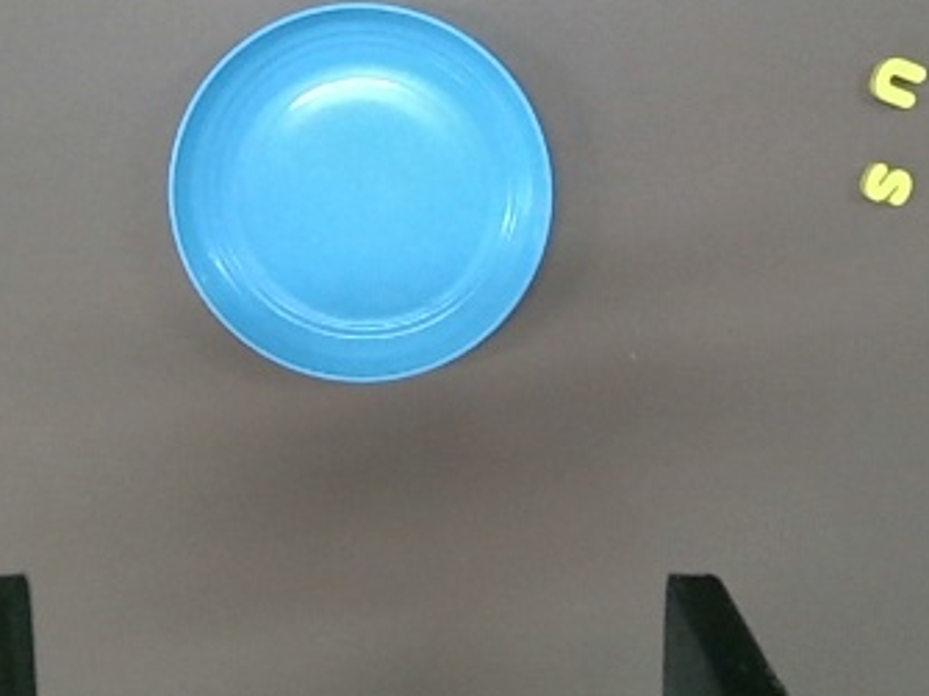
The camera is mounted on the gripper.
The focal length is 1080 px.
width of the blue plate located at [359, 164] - 19.6 centimeters
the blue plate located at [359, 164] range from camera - 57.1 centimeters
